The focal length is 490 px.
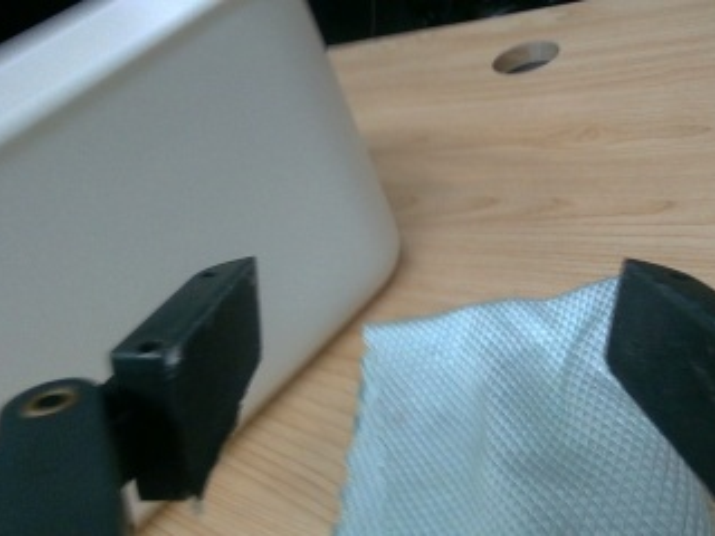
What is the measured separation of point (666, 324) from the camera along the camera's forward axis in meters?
0.078

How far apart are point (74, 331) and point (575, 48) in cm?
35.5

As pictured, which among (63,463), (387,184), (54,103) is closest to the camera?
(63,463)

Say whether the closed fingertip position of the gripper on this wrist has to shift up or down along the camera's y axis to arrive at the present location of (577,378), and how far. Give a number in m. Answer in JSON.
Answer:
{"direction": "down", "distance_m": 0.031}

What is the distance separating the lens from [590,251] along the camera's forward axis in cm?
21.4

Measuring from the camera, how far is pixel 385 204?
231 millimetres

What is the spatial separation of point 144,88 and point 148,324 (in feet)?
0.336

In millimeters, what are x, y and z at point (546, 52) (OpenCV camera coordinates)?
(144, -165, 361)

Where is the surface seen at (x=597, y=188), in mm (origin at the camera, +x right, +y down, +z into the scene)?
(122, -40, 238)

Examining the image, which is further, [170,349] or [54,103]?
[54,103]

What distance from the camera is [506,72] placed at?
1.211 feet

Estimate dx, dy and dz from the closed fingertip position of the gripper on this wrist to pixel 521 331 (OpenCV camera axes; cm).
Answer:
(4.9, 1.8, 7.5)

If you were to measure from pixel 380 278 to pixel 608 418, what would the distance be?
12.2 centimetres

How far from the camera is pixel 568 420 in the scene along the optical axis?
0.152 meters

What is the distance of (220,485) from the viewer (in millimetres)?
207

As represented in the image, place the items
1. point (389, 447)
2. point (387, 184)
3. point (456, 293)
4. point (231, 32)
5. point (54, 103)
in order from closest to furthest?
point (54, 103) < point (231, 32) < point (389, 447) < point (456, 293) < point (387, 184)

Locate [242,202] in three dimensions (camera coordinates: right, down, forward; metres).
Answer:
(-0.042, -0.024, 0.181)

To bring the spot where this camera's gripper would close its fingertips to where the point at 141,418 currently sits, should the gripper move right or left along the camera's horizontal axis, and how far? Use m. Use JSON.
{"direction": "left", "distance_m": 0.045}

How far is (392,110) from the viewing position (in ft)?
1.253

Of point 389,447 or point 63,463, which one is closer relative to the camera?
point 63,463

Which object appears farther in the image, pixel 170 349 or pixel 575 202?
pixel 575 202

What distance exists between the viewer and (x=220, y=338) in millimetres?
81

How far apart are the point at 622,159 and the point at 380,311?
149 millimetres

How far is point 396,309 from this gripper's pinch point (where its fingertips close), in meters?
0.125

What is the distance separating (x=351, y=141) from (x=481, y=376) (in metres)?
0.109

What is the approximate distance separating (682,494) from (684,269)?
10.0 cm

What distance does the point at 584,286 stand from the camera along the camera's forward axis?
18.7 cm
